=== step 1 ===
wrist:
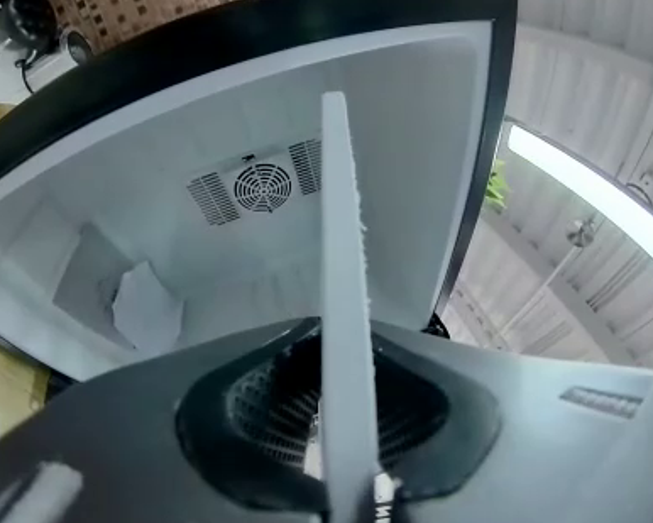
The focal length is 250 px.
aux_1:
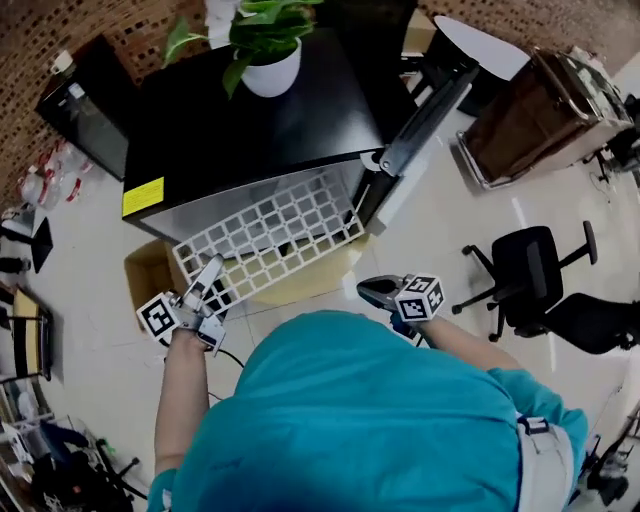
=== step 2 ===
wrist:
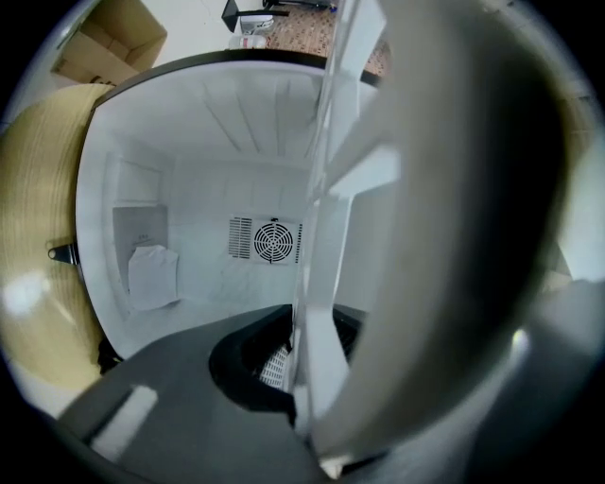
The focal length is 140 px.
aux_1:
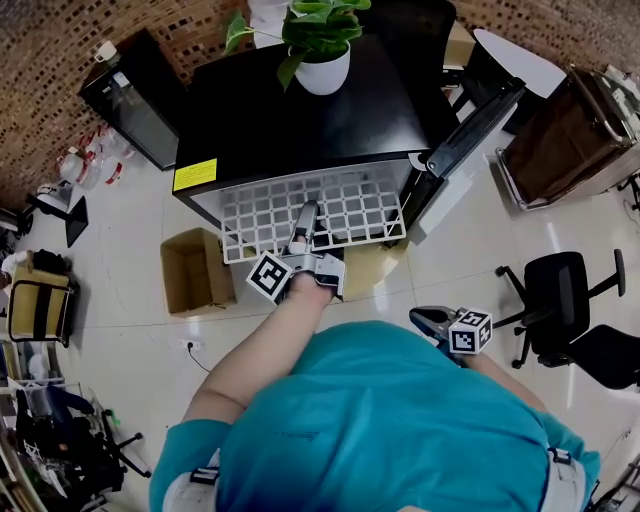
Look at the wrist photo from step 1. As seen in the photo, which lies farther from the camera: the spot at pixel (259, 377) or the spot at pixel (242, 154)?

the spot at pixel (242, 154)

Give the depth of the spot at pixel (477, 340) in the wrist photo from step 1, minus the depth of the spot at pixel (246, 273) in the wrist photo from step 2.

108.5 in

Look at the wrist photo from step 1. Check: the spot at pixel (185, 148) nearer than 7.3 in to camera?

no

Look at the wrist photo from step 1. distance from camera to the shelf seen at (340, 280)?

approximately 3.3 in

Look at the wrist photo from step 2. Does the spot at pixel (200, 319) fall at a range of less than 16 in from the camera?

yes

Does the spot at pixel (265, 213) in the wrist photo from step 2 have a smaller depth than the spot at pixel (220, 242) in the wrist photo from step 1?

yes

